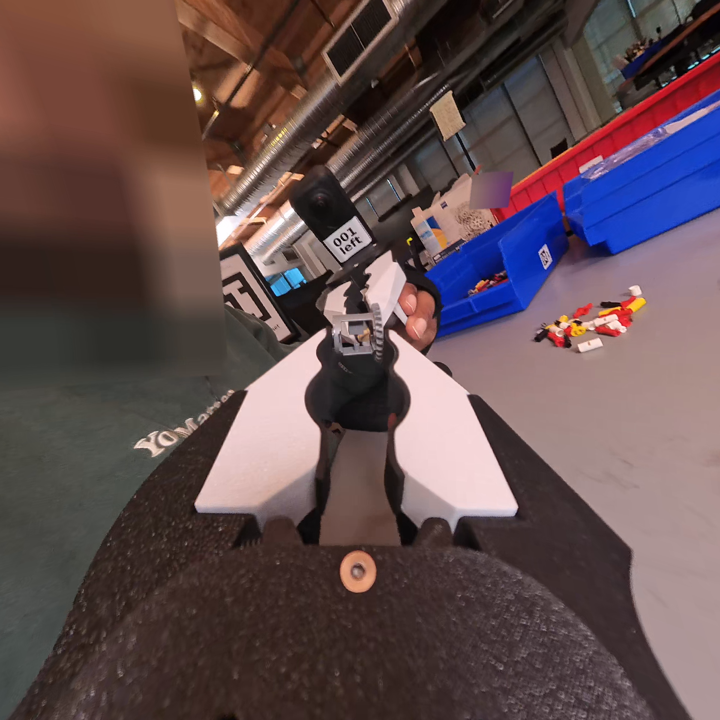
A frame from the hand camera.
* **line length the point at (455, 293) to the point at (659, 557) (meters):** 0.583
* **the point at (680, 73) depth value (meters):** 2.475
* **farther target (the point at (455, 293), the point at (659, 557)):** point at (455, 293)
